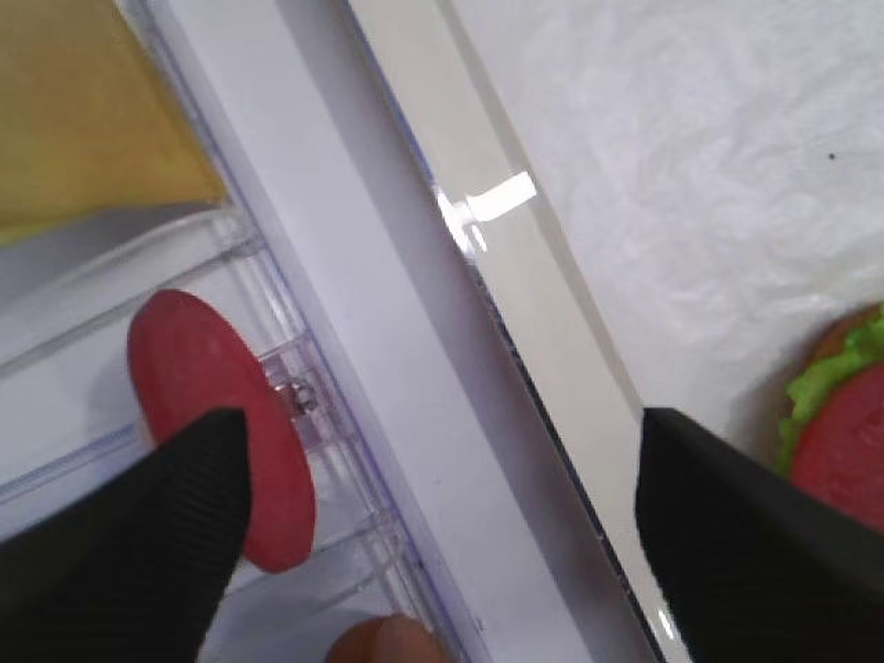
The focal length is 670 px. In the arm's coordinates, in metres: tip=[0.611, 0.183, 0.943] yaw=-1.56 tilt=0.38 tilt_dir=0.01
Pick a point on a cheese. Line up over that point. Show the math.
Cheese: at (83, 125)
Spot straight below the gripper: (443, 381)
Gap right in the picture ~ -0.100 m
Gap up in the picture ~ 0.078 m
Picture right, in the arm's axes = (cos(yaw), sin(yaw)) = (cos(-1.56), sin(-1.56)) = (0.011, -1.000)
Picture up, in the arm's axes = (-sin(yaw), cos(yaw)) = (1.000, 0.011)
Move = gap right * picture right + gap up * picture up = -0.100 * (0.011, -1.000) + 0.078 * (1.000, 0.011) = (0.077, 0.101) m
Target = tip + move = (0.611, 0.183) + (0.077, 0.101) = (0.688, 0.284) m
Length of the move = sqrt(0.077**2 + 0.101**2) = 0.127 m
Already lined up (within 0.02 m)? 0.127 >= 0.02, so no
